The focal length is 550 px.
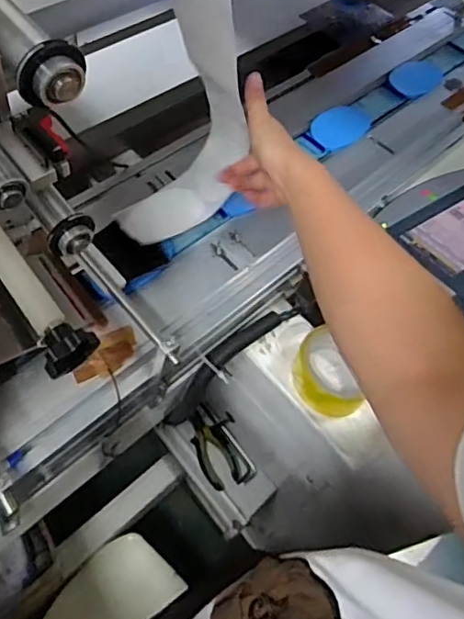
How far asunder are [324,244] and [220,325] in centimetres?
25.9

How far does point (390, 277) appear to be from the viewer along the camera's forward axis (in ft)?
1.36

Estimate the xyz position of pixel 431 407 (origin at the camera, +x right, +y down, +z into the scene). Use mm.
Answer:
(121, 55, 370)

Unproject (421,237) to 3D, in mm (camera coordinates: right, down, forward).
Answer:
(238, -99, 715)

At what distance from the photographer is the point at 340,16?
3.143 ft

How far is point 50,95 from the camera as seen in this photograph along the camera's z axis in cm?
28.7

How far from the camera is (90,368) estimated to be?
23.14 inches

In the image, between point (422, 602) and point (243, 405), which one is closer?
point (422, 602)

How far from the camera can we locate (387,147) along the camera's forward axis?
2.652ft

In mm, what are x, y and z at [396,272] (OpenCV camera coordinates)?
(120, -32, 419)

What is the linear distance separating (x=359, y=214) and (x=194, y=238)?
0.905 feet

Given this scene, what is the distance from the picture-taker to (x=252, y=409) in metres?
0.84

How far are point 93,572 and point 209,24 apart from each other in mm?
1049

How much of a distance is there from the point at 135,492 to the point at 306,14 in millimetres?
993

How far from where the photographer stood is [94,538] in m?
1.15

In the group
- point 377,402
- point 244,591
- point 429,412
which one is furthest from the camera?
point 377,402

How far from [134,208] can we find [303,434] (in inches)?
14.54

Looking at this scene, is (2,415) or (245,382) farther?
(245,382)

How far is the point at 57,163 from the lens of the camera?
428 millimetres

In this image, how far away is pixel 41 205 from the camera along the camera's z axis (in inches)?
17.24

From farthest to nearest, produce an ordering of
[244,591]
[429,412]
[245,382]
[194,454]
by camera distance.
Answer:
[194,454] > [245,382] > [429,412] > [244,591]

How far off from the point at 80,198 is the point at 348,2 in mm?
636

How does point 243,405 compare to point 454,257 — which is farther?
point 243,405
